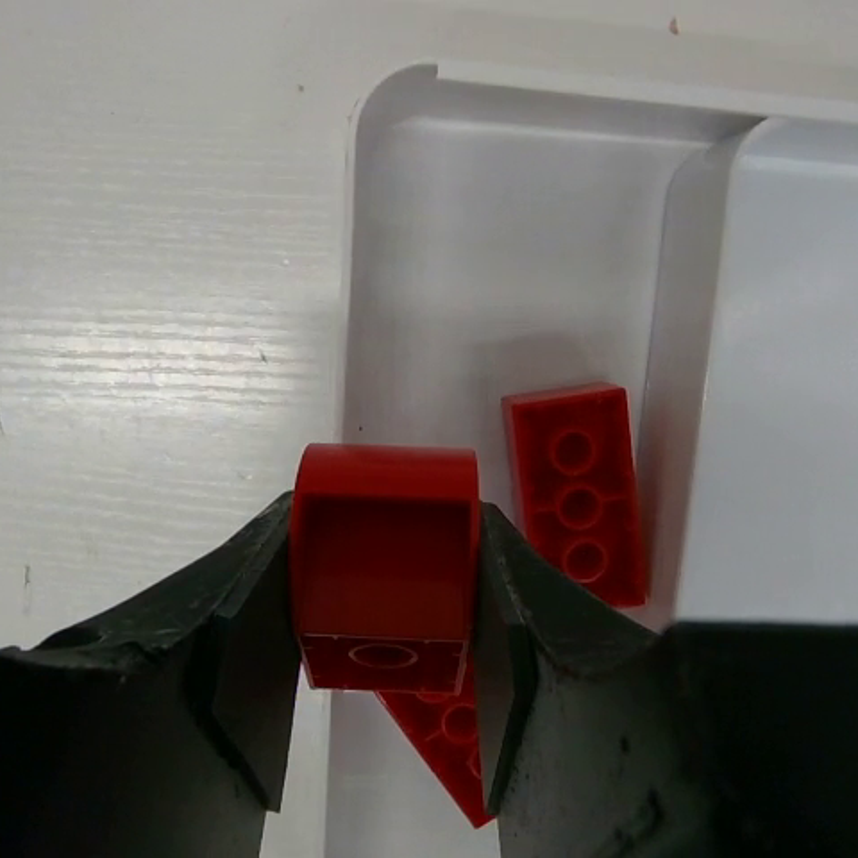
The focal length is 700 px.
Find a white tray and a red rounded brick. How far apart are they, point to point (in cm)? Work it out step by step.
White tray: at (379, 108), depth ≈ 18.7 cm
Red rounded brick: at (386, 535), depth ≈ 12.2 cm
Gap across the image ≈ 10.5 cm
Depth gap = 18.7 - 12.2 = 6.5 cm
Straight-line distance = sqrt(gap across the image^2 + depth gap^2) = sqrt(10.5^2 + 6.5^2) = 12.3 cm
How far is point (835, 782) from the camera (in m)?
0.029
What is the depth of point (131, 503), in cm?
21.6
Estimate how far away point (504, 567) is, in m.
0.103
